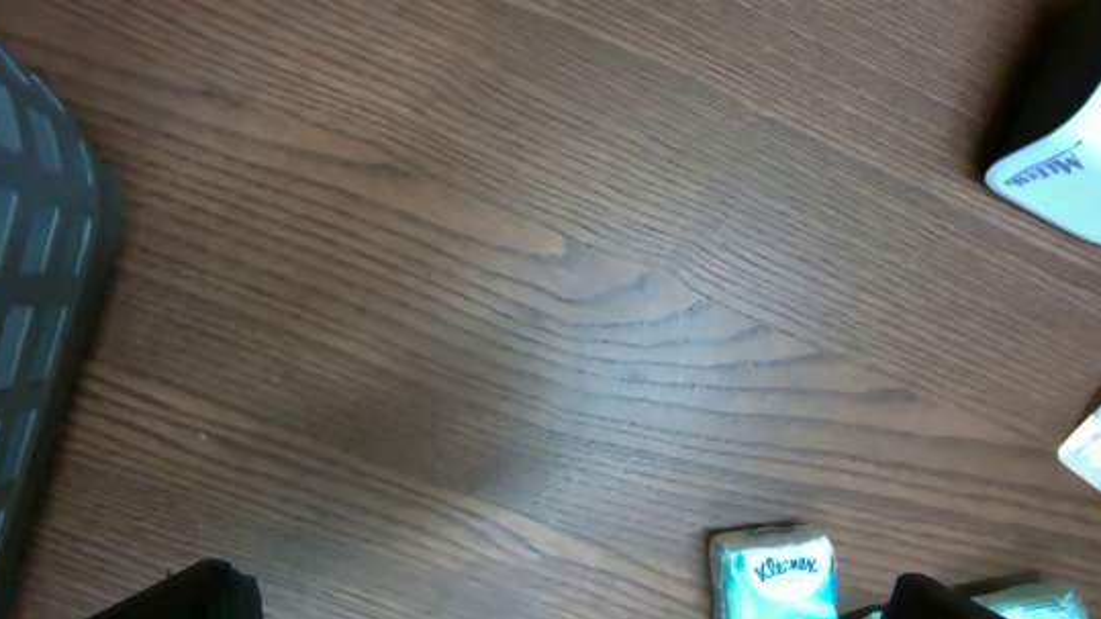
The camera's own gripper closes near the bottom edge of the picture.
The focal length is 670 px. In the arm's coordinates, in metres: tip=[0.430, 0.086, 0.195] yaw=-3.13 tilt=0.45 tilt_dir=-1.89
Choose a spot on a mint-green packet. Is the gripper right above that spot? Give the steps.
Mint-green packet: pixel (773, 562)
Where the gripper would land: (491, 431)
Error right in the image ≈ 0.119 m
Error up in the image ≈ -0.055 m
Image right, in the arm's axes = (cos(yaw), sin(yaw)) = (cos(-3.13), sin(-3.13)) = (-1.000, -0.012)
Image up, in the arm's axes = (-sin(yaw), cos(yaw)) = (0.012, -1.000)
Move = error right · image right + error up · image up = 0.119 · (-1.000, -0.012) + (-0.055) · (0.012, -1.000) = (-0.120, 0.054) m
New position = tip + move = (0.430, 0.086) + (-0.120, 0.054) = (0.310, 0.140) m
Distance to move = √((-0.120)² + 0.054²) = 0.132 m
Lined up (within 0.02 m)? 0.132 ≥ 0.02, so no
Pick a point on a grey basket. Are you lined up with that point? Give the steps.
Grey basket: pixel (15, 223)
Where the gripper would land: (491, 431)
Error right in the image ≈ -0.138 m
Error up in the image ≈ 0.071 m
Image right, in the arm's axes = (cos(yaw), sin(yaw)) = (cos(-3.13), sin(-3.13)) = (-1.000, -0.012)
Image up, in the arm's axes = (-sin(yaw), cos(yaw)) = (0.012, -1.000)
Move = error right · image right + error up · image up = -0.138 · (-1.000, -0.012) + 0.071 · (0.012, -1.000) = (0.139, -0.069) m
New position = tip + move = (0.430, 0.086) + (0.139, -0.069) = (0.569, 0.017) m
Distance to move = √(0.139² + (-0.069)²) = 0.155 m
Lined up (within 0.02 m)? 0.155 ≥ 0.02, so no
